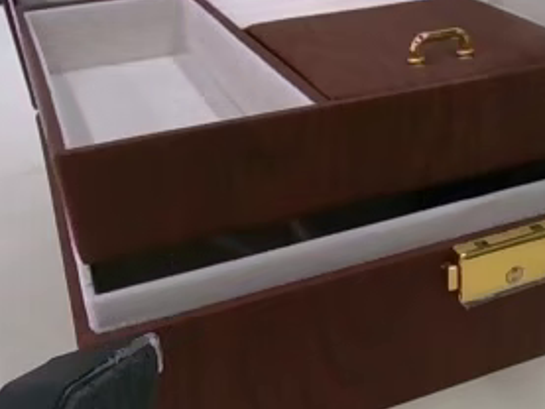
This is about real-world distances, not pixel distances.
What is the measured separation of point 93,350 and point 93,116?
0.23 m

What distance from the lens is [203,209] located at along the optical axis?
0.19 metres

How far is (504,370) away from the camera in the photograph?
0.23 m

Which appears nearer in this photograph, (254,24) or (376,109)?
(376,109)

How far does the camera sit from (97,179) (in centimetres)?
17.9

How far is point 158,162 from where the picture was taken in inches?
7.13

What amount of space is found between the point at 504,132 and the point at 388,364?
7.2 cm

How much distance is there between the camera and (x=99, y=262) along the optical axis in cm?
18.7

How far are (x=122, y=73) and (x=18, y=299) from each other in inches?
4.18

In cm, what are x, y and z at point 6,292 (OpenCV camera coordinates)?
(-9.9, 3.4, 30.3)

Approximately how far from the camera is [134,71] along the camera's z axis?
34.5 cm

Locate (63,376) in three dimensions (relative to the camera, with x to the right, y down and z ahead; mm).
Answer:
(-21, 17, 80)

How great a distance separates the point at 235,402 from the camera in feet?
0.67

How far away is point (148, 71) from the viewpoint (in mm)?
344

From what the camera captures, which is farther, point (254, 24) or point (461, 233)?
point (254, 24)

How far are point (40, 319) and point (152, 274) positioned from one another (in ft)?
0.36

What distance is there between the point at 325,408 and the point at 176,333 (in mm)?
51

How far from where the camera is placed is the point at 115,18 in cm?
34.5

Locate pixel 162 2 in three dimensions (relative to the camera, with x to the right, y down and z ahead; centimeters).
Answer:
(-4.6, -8.4, 34.4)

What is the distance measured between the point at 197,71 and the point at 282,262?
0.504ft
